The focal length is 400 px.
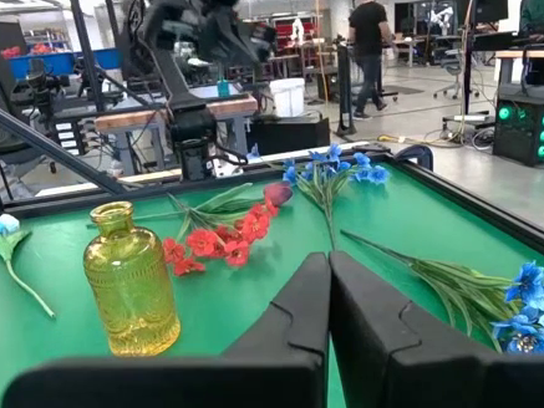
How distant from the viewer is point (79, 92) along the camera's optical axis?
7.382ft

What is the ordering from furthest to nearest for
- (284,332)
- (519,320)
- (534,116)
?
1. (534,116)
2. (519,320)
3. (284,332)

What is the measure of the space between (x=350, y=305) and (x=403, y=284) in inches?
14.06

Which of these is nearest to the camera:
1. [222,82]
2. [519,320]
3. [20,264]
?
[519,320]

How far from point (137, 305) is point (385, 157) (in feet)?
1.876

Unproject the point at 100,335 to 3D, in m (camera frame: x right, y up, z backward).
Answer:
(-0.166, -0.128, -0.394)

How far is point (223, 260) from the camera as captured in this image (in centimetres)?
49.9

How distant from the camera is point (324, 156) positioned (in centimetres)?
73.3

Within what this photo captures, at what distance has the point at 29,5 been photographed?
4.437 metres

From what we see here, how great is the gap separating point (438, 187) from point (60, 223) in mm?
613

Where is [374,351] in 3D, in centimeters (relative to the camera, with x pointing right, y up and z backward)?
(1.7, -2.4, -6.6)

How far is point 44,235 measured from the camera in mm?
637

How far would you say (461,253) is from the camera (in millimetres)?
449

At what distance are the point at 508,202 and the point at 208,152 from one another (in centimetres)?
231.9

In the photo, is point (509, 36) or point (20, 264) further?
point (509, 36)

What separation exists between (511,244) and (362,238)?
16.8 cm

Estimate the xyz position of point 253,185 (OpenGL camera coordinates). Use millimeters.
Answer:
(-33, 33, -737)

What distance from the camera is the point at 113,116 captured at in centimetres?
197.1

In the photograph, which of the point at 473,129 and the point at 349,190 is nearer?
the point at 349,190

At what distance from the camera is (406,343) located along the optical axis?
60mm

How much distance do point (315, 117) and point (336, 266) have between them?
2795 millimetres

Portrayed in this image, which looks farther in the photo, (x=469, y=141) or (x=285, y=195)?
(x=469, y=141)

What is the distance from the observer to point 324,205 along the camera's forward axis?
0.599m
